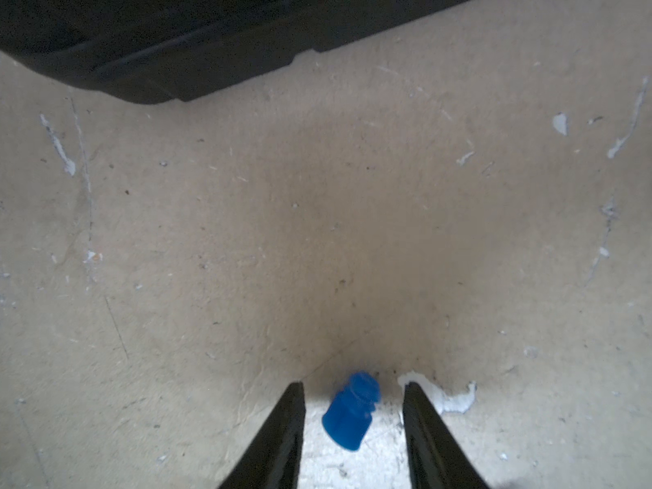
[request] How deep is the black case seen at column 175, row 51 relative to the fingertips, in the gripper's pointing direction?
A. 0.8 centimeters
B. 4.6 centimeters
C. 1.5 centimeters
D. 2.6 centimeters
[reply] D
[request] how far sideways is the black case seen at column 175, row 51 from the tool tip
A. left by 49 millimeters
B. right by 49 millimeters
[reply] A
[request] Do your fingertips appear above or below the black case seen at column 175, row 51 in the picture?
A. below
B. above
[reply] A
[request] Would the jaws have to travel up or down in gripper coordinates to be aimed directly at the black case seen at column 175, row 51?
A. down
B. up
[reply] B
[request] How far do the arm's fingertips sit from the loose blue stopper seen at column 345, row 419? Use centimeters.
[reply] 0.7 centimeters
